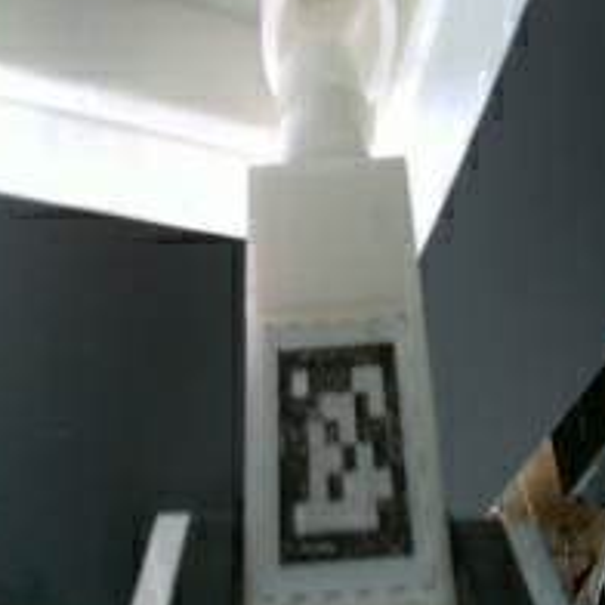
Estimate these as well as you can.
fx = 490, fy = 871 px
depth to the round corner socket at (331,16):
0.132 meters
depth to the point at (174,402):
0.251 meters
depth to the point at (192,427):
0.265 meters
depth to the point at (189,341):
0.227 meters
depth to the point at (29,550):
0.330 meters
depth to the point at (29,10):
0.126 meters
